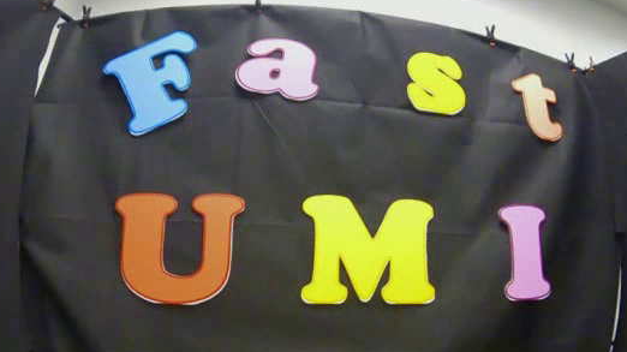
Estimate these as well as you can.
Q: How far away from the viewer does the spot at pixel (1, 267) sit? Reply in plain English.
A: That's 63.3 centimetres.
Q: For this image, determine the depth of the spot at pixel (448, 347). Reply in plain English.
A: The depth is 82.7 centimetres.
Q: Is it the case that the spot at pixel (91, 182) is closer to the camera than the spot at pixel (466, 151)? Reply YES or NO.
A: YES.
